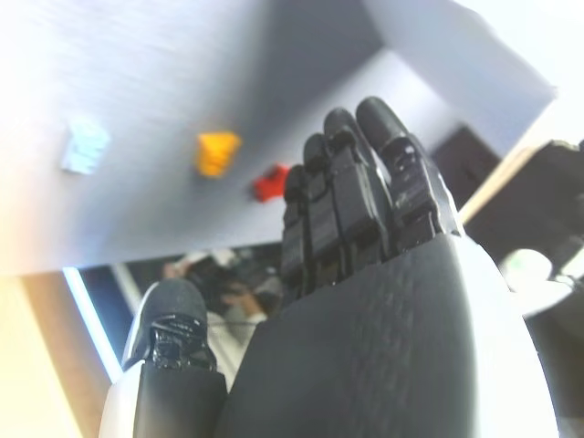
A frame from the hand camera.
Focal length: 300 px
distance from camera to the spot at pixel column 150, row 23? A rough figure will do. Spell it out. sixteen centimetres
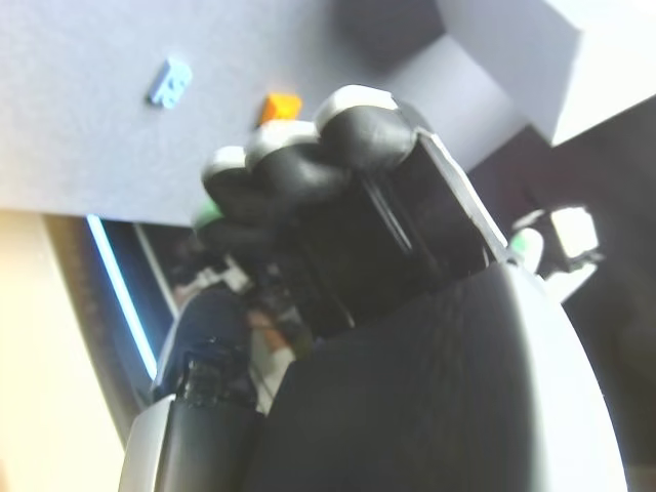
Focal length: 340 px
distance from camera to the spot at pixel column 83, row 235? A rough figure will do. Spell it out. fifty-four centimetres
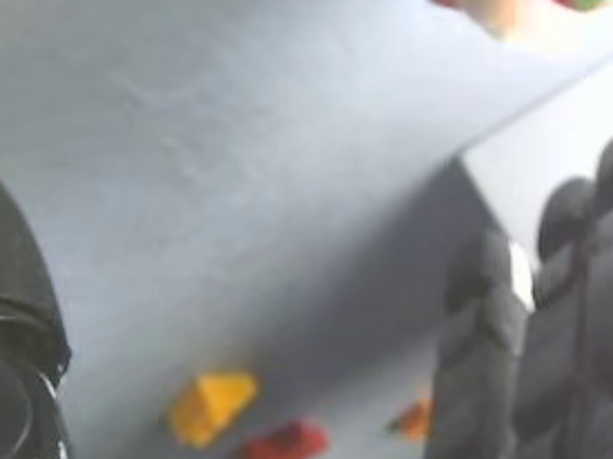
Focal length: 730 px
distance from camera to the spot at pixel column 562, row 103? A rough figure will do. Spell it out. twenty-nine centimetres
